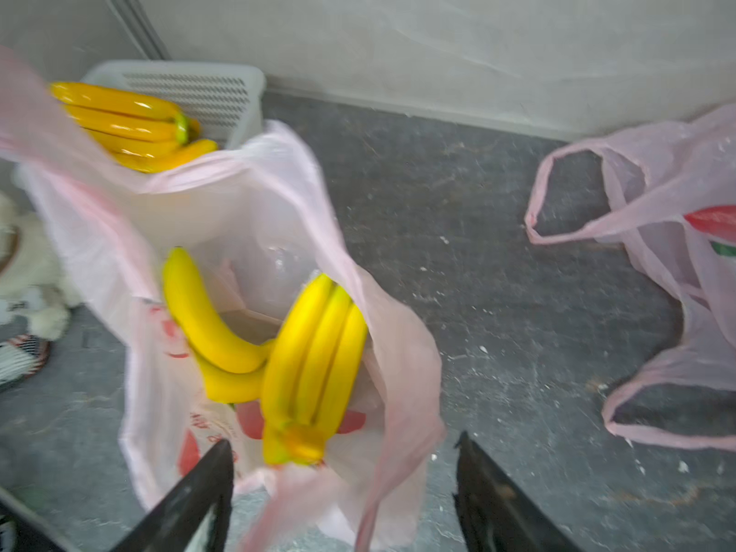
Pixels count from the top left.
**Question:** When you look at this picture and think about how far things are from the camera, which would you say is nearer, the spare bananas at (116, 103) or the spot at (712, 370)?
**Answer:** The spot at (712, 370)

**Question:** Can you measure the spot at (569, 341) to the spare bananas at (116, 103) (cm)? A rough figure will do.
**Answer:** About 73 centimetres

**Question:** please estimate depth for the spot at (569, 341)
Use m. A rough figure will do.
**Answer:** About 0.38 metres

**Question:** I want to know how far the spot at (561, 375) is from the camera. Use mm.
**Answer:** About 370 millimetres

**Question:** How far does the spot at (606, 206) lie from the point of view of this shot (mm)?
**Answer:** About 442 millimetres

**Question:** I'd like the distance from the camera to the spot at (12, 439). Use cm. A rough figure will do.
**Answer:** About 39 centimetres

